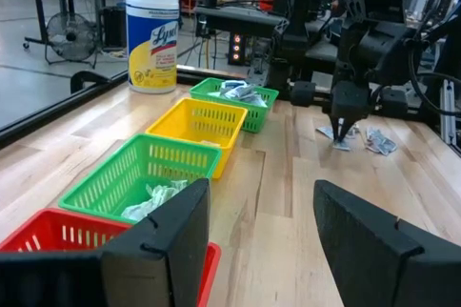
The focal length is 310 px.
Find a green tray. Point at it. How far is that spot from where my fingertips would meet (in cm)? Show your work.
Where the fingertips would meet: pixel (264, 193), depth ≈ 11.0 cm
Green tray: pixel (209, 86), depth ≈ 69.3 cm
Ahead = object depth - fingertip depth = 69.3 - 11.0 = 58.3 cm
Right of the fingertips ≈ -7.1 cm
Down from the fingertips ≈ -13.8 cm
Straight-line distance = √(ahead² + right² + down²) = √(58.3² + (-7.1)² + (-13.8)²) = 60.3 cm
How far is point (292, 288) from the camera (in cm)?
30.0
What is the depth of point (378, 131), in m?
0.66
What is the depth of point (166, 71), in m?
0.72
